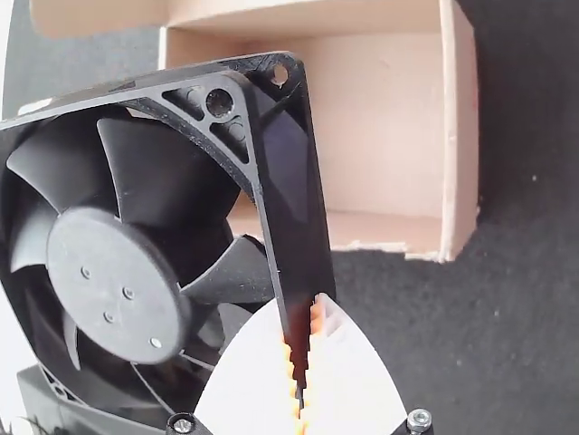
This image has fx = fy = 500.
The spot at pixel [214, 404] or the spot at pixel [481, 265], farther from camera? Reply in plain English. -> The spot at pixel [481, 265] is the more distant one.
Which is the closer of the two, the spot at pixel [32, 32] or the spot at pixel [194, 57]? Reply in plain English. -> Should be the spot at pixel [194, 57].
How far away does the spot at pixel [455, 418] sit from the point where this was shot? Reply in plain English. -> 12.6 inches, roughly.
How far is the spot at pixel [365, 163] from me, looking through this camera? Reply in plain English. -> Its depth is about 12.7 inches.
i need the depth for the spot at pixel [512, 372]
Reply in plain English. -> Somewhere near 11.6 inches.
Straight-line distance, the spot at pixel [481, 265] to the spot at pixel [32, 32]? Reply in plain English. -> It comes to 22.2 inches.
